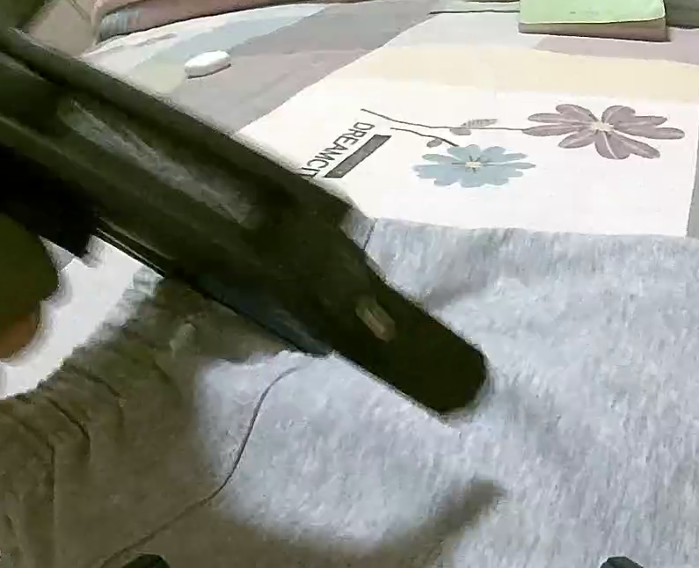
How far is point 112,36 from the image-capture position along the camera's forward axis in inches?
54.55

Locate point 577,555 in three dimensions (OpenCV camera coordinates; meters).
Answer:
(0.054, 0.063, 0.139)

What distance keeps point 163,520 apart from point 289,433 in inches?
1.79

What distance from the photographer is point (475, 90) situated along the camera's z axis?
52.6 cm

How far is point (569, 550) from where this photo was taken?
14.0 centimetres

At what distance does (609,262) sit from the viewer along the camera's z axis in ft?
0.766

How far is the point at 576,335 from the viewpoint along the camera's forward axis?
0.201 metres

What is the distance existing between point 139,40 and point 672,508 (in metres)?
1.236

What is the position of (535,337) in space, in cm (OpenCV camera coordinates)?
(5.9, 1.6, 20.4)

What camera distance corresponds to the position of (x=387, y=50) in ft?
2.218

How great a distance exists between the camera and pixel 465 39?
678 millimetres

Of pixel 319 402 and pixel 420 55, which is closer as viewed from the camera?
pixel 319 402

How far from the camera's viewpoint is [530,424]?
17.4 cm

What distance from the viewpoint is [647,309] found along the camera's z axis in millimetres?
208

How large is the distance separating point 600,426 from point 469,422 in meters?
0.037

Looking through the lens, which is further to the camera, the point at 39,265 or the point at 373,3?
the point at 373,3

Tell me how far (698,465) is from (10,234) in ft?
0.608

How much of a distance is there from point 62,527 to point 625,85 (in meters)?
0.509

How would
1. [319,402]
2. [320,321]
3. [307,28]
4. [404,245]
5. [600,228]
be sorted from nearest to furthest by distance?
[320,321] < [319,402] < [404,245] < [600,228] < [307,28]

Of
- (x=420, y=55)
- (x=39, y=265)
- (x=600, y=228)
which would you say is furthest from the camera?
(x=420, y=55)

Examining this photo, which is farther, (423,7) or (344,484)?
(423,7)

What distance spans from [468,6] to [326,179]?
0.522m

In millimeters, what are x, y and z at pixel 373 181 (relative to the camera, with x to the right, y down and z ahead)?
(14, -64, 404)
